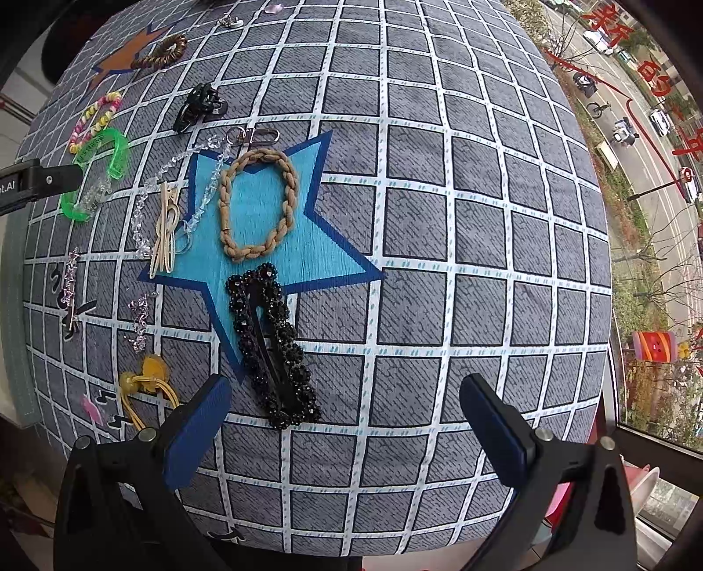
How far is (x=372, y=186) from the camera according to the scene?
133 mm

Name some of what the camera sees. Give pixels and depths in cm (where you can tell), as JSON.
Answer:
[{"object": "braided tan band", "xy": [259, 204]}, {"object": "black beaded barrette", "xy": [275, 347], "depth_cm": 12.5}, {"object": "blue star", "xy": [322, 252], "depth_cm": 13.1}]

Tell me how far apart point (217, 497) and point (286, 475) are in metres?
0.056

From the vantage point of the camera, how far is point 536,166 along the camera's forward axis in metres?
0.138

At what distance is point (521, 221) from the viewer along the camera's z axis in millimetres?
136

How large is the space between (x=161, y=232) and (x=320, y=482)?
166 mm

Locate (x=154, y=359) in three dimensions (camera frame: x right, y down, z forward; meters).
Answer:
(-0.105, 0.033, 0.120)

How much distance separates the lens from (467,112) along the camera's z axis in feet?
0.451

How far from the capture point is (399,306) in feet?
0.432

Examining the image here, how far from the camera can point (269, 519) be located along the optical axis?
125 mm

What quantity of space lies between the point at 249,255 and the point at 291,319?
3.7cm

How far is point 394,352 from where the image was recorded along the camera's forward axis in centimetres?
13.1

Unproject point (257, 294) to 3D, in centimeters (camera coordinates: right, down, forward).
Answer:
(-4.2, -0.2, 12.7)

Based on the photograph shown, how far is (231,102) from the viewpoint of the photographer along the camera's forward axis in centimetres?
13.2

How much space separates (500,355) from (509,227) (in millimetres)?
75
